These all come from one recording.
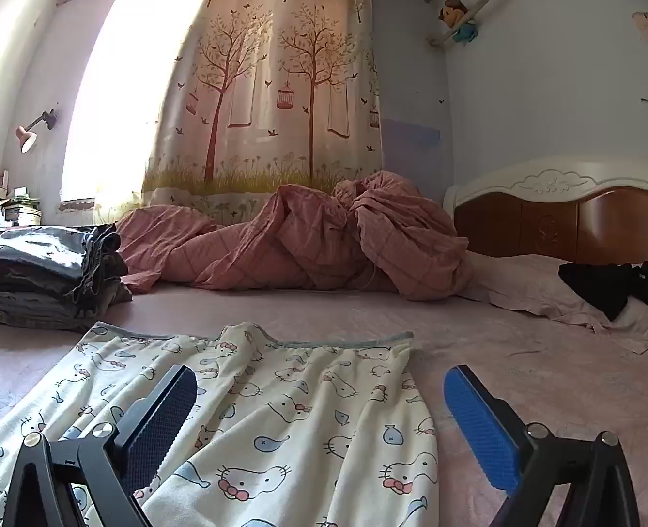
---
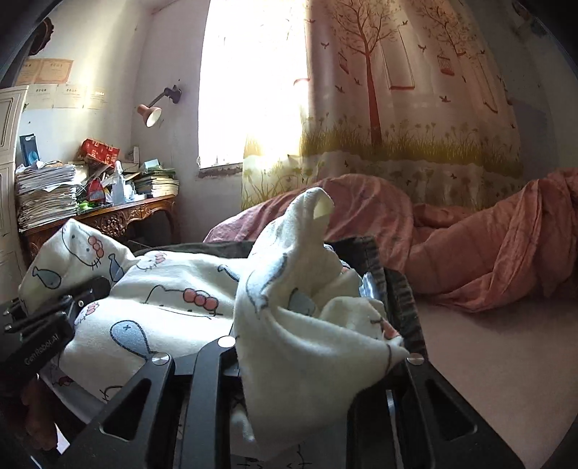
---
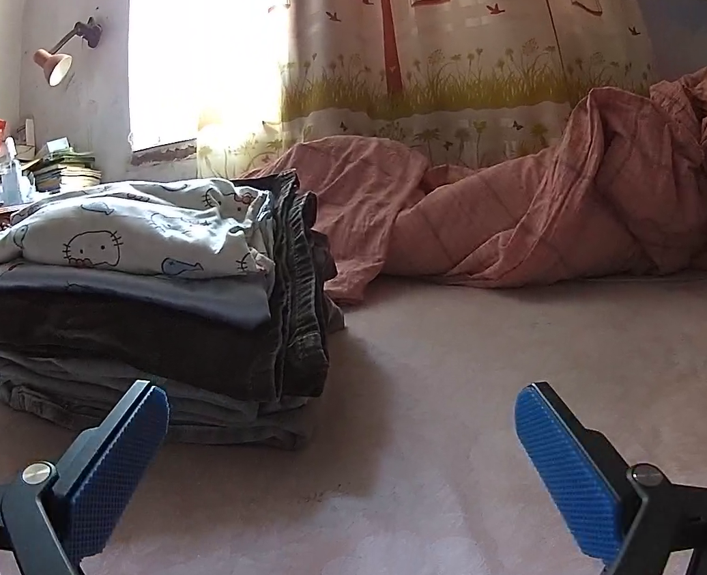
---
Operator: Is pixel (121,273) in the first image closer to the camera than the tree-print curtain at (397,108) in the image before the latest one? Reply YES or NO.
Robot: YES
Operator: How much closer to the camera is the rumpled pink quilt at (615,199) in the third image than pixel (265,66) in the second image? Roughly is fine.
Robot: 294 mm
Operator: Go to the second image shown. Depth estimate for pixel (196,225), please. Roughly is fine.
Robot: 1186 mm
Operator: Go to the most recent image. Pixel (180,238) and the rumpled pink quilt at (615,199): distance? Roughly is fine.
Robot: 565 mm
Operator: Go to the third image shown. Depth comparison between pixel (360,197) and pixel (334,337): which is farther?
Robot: pixel (360,197)
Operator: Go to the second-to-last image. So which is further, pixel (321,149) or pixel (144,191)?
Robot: pixel (144,191)
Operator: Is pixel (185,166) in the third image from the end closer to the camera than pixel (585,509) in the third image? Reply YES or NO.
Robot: NO
